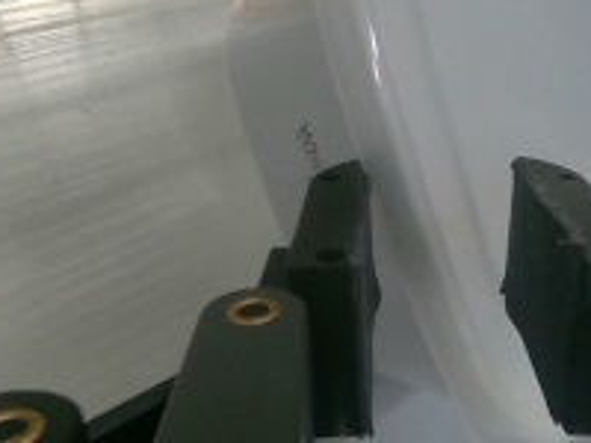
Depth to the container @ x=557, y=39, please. 130 mm.
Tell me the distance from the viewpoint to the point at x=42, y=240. 173 mm.
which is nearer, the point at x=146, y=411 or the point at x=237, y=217 The point at x=146, y=411.
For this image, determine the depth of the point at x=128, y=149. 194 mm.
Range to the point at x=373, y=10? 106 mm.
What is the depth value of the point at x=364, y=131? 110 mm.
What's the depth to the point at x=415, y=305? 121 mm.
